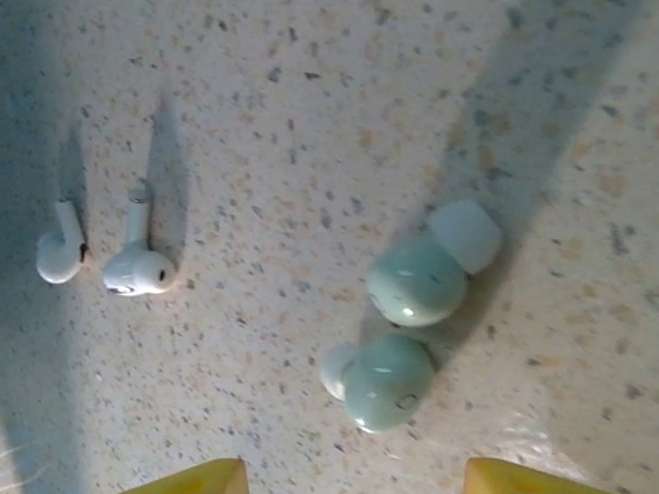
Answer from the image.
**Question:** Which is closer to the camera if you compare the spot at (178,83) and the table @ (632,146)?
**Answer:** table @ (632,146)

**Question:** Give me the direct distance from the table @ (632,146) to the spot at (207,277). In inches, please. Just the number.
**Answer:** 4.6

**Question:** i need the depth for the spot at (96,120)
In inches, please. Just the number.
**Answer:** 7.5

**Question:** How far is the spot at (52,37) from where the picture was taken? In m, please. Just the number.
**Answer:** 0.202

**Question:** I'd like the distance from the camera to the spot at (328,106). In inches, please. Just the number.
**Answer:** 4.7

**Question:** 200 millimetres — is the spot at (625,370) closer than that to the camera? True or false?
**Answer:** true

